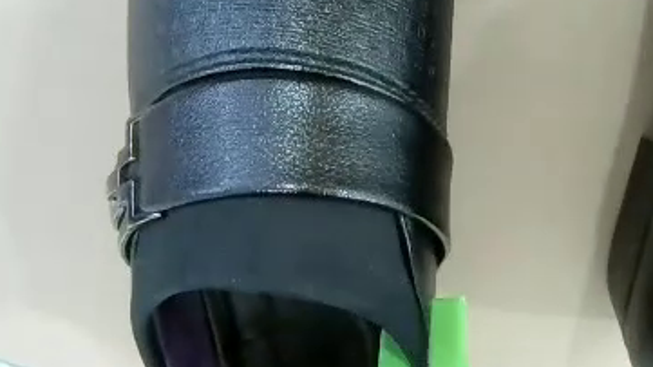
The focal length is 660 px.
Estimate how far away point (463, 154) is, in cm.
20.9
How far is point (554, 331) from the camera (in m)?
0.24
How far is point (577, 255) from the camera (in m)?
0.22
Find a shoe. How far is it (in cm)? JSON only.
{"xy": [279, 183], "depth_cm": 12.0}
